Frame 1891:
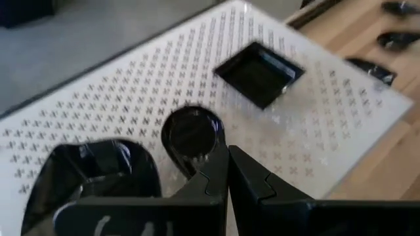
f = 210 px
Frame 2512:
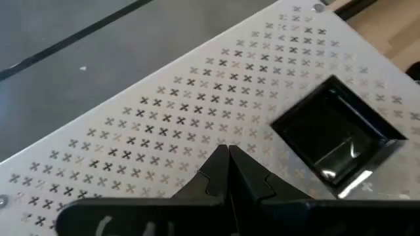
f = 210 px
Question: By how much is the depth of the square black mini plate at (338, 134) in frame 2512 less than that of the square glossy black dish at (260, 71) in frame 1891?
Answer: 5.7 cm

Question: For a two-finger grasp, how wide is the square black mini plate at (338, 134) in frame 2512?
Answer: 6.3 cm

